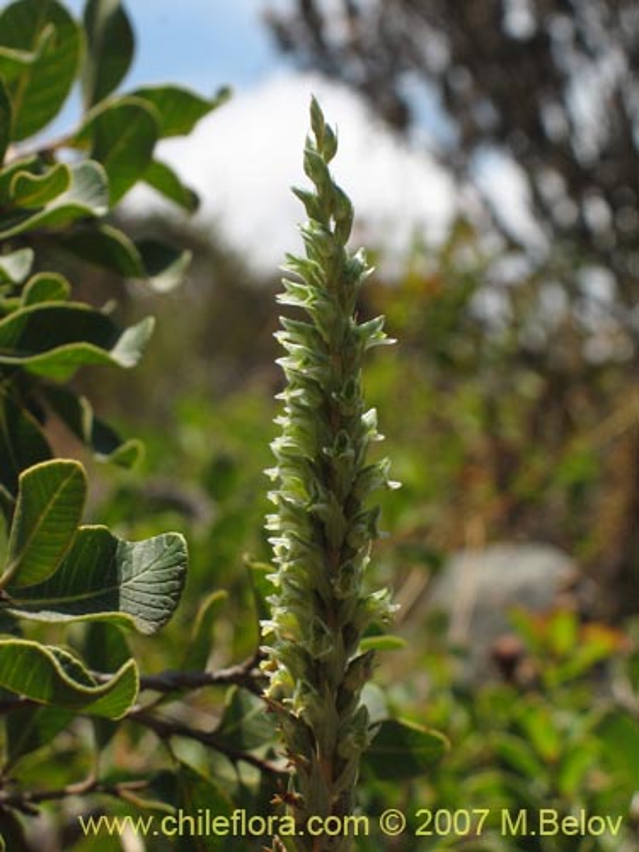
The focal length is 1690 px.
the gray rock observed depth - 312 cm.
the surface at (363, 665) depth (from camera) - 77 cm.
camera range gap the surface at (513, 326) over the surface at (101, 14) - 333 cm.
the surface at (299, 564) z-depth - 76 cm.
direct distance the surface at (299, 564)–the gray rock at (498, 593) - 240 cm.
